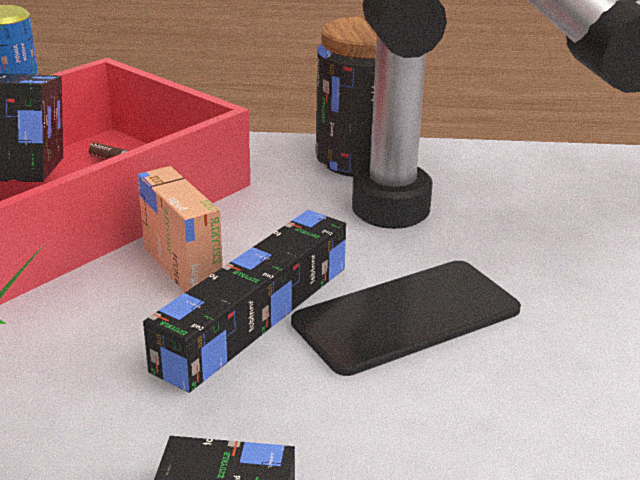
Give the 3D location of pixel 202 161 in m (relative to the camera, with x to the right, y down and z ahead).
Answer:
(-0.101, -0.067, 0.767)

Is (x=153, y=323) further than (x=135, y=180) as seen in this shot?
No

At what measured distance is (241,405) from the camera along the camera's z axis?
22.25 inches

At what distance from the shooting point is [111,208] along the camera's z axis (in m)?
0.706

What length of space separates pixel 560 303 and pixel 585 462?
0.547 ft

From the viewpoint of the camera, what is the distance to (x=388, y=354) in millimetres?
600

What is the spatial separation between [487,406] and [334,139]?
34.1 centimetres

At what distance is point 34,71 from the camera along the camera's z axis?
33.61 inches

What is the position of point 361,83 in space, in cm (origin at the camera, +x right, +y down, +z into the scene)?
(3.7, -13.9, 79.1)

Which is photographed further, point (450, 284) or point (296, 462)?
point (450, 284)

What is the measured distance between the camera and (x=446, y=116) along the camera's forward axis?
8.731ft

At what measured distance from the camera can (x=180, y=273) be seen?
2.194 ft

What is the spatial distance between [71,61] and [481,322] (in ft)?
8.708

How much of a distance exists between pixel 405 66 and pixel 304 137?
0.786ft

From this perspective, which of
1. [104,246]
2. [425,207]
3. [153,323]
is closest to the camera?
[153,323]

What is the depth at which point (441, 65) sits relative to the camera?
3047 mm

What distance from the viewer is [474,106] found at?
2.733m
